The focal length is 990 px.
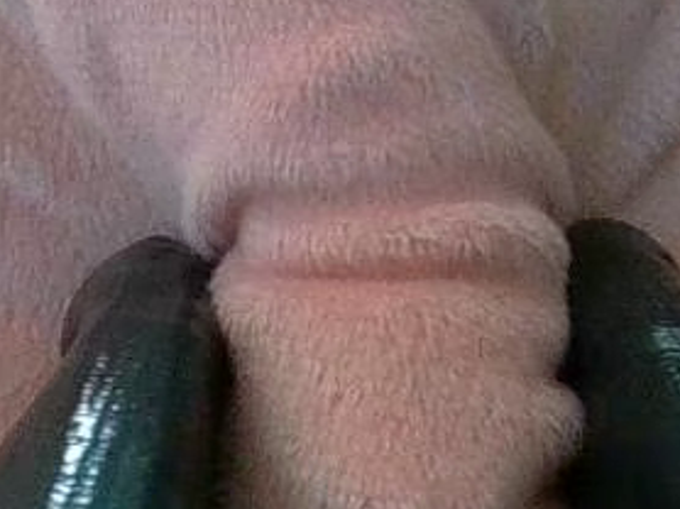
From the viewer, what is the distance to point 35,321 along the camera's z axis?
0.099 m

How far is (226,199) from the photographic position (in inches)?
3.11

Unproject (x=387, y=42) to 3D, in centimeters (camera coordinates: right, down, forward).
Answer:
(0.4, -1.6, 7.5)

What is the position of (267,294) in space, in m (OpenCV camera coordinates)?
(-0.006, 0.003, 0.077)

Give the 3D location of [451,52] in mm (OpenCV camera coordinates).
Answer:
(8, -16, 76)

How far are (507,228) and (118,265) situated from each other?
32 millimetres

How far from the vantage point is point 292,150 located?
7.5 centimetres

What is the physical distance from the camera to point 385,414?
69 millimetres

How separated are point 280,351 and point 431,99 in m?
0.022

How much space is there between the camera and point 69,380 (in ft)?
0.232

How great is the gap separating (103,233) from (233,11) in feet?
0.097

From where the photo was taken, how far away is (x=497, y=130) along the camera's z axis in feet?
0.253

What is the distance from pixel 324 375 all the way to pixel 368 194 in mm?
14

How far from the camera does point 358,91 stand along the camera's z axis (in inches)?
2.93

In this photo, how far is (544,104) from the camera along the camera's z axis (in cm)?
9.6

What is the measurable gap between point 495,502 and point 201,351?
0.93 inches

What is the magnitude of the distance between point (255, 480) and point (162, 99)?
0.033 metres

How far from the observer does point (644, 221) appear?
0.109m
